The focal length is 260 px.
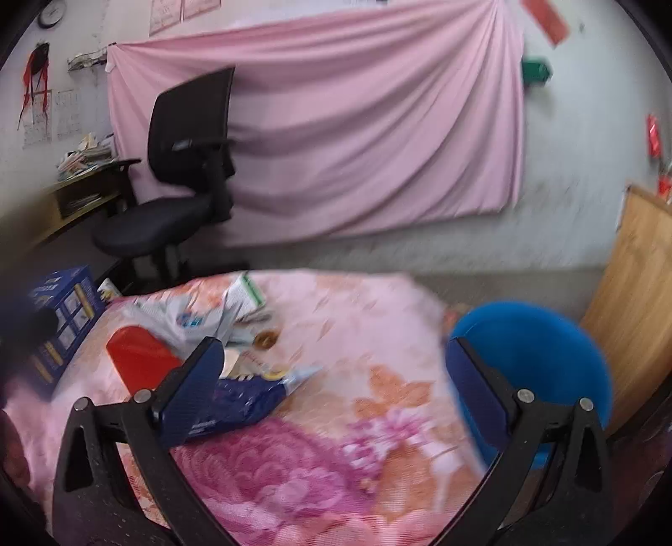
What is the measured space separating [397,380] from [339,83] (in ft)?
3.222

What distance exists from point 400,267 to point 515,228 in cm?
67.3

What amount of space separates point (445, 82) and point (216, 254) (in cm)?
130.5

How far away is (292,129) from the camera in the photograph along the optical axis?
2.815 ft

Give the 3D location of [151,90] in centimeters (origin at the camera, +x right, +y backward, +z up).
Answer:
(-78.5, -70.9, 77.4)

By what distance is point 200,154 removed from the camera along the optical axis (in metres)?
0.580

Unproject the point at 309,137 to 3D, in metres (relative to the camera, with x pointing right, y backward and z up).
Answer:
(-0.083, -0.878, 0.487)

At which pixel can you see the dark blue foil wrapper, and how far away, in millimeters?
(248, 403), 153 millimeters

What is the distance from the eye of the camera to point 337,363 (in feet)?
0.742

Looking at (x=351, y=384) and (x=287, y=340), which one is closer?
(x=351, y=384)

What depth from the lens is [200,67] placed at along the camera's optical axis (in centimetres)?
69.4

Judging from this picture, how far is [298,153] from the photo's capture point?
0.918 meters

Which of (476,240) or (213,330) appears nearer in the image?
(213,330)

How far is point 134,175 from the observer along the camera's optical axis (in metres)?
0.828

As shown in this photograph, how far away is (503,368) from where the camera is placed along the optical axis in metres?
0.358

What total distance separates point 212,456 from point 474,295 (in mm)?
1200

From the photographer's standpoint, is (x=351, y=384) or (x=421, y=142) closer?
(x=351, y=384)

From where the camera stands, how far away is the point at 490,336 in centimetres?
33.2
